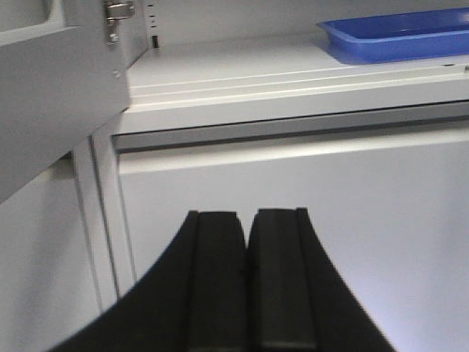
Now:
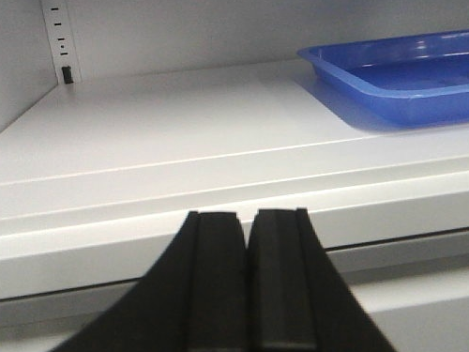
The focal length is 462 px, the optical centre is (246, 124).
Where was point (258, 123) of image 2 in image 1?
[286, 63]
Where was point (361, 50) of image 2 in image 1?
[361, 24]
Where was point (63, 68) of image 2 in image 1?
[152, 37]
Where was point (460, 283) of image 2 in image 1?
[390, 138]
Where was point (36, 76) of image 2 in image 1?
[139, 39]
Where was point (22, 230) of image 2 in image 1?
[167, 100]
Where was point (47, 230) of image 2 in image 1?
[179, 100]
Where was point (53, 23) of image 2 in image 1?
[147, 5]
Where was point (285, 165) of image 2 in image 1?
[299, 77]
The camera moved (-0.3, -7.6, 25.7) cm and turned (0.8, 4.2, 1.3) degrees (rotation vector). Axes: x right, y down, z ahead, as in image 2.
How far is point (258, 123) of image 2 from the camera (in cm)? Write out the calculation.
In image 1: (286, 63)
Lens distortion: small
Corrected for the turn = (286, 63) rotated by (-0.8, -4.2, -1.3) degrees = (251, 69)
Disparity in y = 69 − 123 = -54 px
Pixels from centre = 69 − 124 = -55 px
Depth = (focal length × move down − pixels from centre × move ahead) / disparity = (462 × (-7.6) − (-55) × 25.7) / (-54) = (-3511.2 − (-1413.5)) / (-54) = -2097.7 / (-54) = 38.8 cm
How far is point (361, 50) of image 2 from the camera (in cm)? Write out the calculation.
In image 1: (361, 24)
Lens distortion: small
Corrected for the turn = (361, 24) rotated by (-0.8, -4.2, -1.3) degrees = (323, 30)
Disparity in x = 323 − 361 = -38 px
Pixels from centre = 323 − 246 = 77 px
Depth = (focal length × move right − pixels from centre × move ahead) / disparity = (462 × (-0.3) − 77 × 25.7) / (-38) = (-138.6 − 1978.9) / (-38) = -2117.5 / (-38) = 55.7 cm
